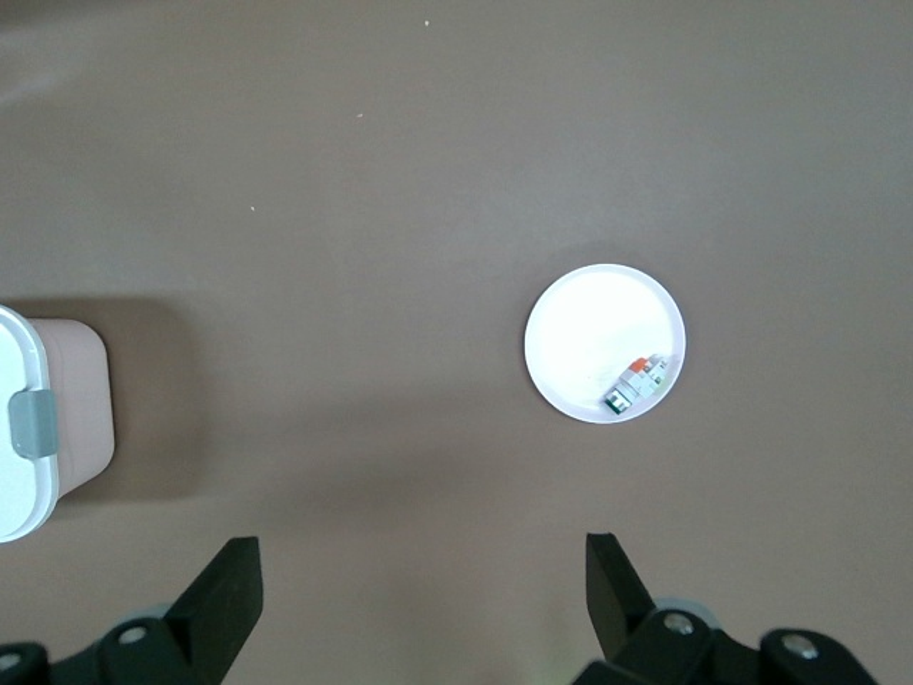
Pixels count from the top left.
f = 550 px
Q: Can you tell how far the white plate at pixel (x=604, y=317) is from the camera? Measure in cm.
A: It's roughly 64.4 centimeters from the lens.
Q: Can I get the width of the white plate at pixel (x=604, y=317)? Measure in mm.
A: Somewhere near 184 millimeters.
